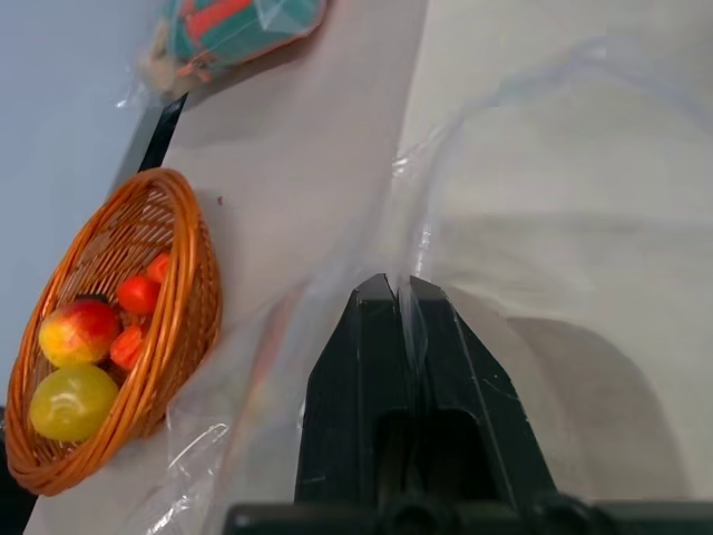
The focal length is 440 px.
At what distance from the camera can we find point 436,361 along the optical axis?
68 mm

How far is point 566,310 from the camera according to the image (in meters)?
0.184

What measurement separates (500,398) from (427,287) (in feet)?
0.096

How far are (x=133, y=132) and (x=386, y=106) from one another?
0.451 m

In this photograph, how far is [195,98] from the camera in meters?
0.549

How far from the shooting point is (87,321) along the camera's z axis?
342 millimetres

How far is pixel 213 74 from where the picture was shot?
44.4 centimetres

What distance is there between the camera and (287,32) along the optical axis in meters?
0.372

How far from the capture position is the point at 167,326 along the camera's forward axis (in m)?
0.241

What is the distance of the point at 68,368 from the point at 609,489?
13.89 inches

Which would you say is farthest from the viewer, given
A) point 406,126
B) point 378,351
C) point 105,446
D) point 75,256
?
point 75,256

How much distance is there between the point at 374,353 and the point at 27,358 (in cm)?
43.8

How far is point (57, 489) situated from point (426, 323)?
0.294 meters

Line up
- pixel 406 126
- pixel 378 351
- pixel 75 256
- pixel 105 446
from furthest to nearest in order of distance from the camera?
1. pixel 75 256
2. pixel 406 126
3. pixel 105 446
4. pixel 378 351

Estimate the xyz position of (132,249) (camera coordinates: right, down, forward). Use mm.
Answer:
(-208, -18, 407)

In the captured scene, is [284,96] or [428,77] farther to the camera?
[284,96]

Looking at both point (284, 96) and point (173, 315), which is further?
point (284, 96)

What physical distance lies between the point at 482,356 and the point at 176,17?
0.459m

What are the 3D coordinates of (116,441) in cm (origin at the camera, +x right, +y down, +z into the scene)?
(-12.7, 9.2, 23.0)

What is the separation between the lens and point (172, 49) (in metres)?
0.435

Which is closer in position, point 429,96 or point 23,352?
point 429,96

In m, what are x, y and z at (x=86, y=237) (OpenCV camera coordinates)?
(-0.247, -0.028, 0.398)

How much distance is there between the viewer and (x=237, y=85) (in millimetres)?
490
